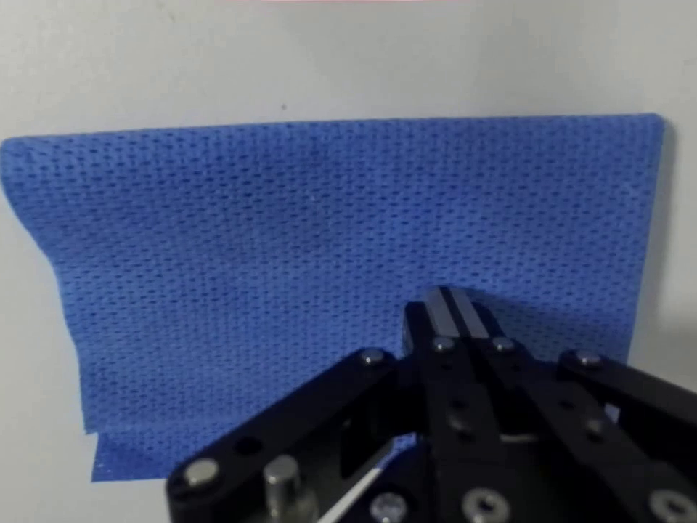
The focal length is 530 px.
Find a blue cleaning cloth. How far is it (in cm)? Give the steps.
Position in the image: (245, 242)
Edges: (64, 309), (640, 275)
Size in pixels = √((640 − 64)² + (309 − 275)²) = 577 px
Real size ≈ 19.1 cm
Distance = focal length × real size / size in pixels = 530 × 19.1 / 577 = 17.5 cm
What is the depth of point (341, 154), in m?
0.158
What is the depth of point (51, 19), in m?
0.150
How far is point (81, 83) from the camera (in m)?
0.157
